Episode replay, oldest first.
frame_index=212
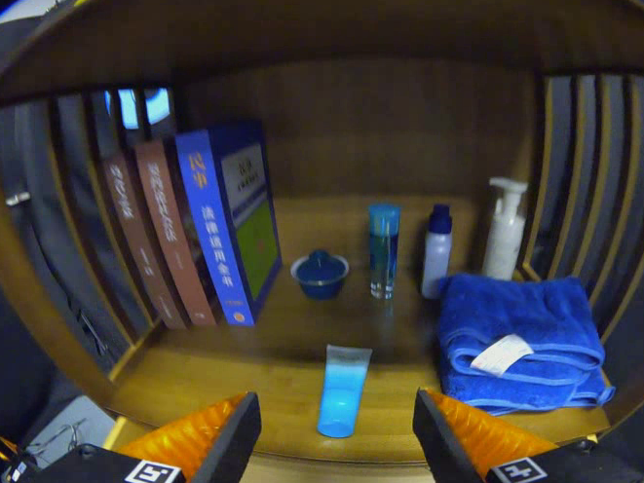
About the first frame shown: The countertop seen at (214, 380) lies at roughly 0.302 m from the camera.
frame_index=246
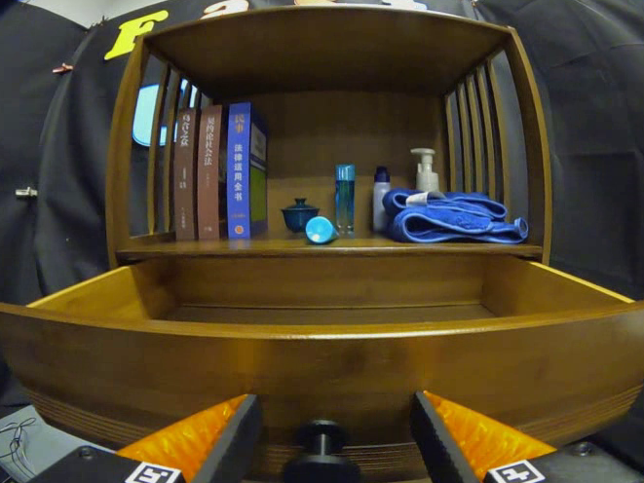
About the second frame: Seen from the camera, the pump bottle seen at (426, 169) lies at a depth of 0.591 m.
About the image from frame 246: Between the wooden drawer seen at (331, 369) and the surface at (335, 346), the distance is 0.015 m.
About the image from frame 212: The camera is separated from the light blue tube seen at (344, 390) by 0.261 m.
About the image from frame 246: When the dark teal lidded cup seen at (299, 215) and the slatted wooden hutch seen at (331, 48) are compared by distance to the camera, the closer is the slatted wooden hutch.
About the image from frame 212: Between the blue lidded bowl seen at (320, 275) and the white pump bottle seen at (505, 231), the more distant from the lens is the blue lidded bowl.
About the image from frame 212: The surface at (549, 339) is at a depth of 0.215 m.
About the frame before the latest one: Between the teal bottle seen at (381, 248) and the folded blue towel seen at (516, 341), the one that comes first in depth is the folded blue towel.
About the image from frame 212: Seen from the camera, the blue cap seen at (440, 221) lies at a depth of 0.373 m.
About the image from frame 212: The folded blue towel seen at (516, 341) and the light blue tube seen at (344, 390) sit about 0.163 m from each other.
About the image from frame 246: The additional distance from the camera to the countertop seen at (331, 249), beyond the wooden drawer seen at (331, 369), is 0.225 m.
